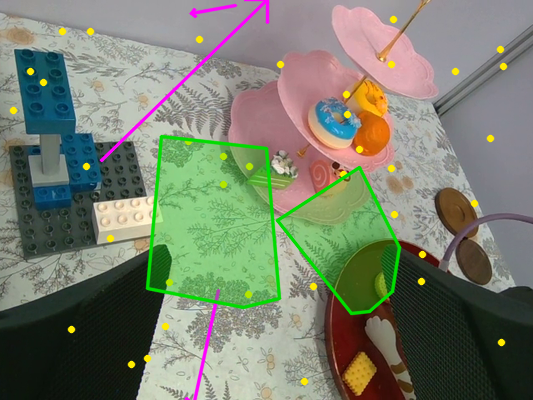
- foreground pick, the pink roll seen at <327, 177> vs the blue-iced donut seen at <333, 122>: blue-iced donut
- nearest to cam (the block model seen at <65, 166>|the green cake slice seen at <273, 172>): block model
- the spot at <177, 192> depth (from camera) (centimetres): 46
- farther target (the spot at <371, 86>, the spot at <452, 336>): spot at <371, 86>
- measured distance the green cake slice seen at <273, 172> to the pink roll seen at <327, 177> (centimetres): 9
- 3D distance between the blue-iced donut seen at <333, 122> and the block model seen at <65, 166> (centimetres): 30
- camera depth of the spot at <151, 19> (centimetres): 52
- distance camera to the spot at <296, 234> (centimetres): 52
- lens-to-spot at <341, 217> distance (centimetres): 54
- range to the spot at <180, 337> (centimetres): 39
